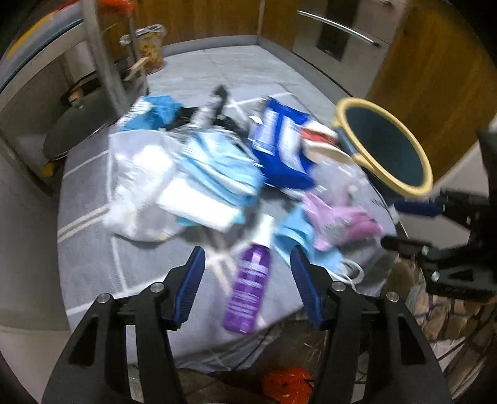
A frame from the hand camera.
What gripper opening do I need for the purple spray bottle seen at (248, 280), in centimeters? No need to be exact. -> About 3 centimeters
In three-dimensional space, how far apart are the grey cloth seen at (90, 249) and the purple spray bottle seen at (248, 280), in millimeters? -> About 213 millimeters
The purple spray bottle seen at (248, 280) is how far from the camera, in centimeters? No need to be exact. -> About 17 centimeters
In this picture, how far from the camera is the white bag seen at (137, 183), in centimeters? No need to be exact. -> About 18 centimeters
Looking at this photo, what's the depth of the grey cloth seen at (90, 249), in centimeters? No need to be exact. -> About 19 centimeters
